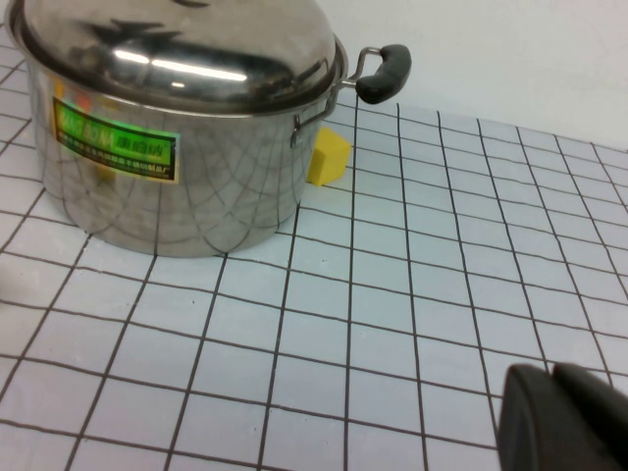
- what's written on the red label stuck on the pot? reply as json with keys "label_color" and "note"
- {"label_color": "green", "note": "the label on the pot is mostly green with a dark border, not red, and its writing is too blurry to read reliably"}
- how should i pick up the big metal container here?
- by its side handles, keeping it level
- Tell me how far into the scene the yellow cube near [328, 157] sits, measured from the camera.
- The photo places the yellow cube near [328, 157] at a depth of 56.2 cm.
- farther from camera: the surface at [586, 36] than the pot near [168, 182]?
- Yes
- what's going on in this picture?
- a shiny metal pot with its lid on sits on a white surface with a black grid, with a yellow block partly hidden behind it and a dark gripper part in the bottom right corner.
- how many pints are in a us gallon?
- 8 pints
